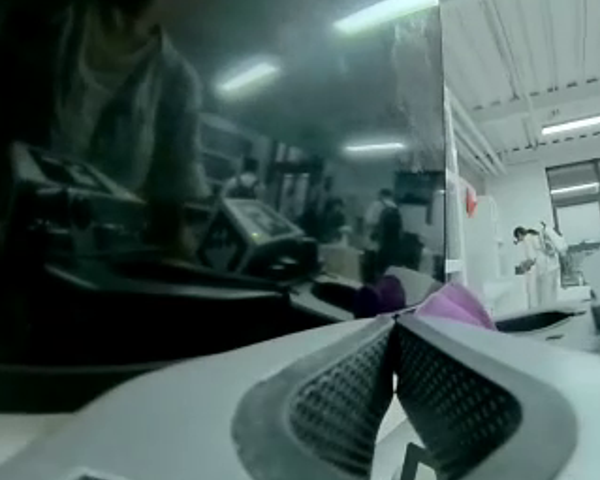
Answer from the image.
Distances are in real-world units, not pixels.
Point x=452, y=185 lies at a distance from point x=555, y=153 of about 395 cm.
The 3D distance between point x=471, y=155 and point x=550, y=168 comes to 159 cm.
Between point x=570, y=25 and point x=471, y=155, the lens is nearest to point x=570, y=25.
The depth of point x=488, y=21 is 142 cm.
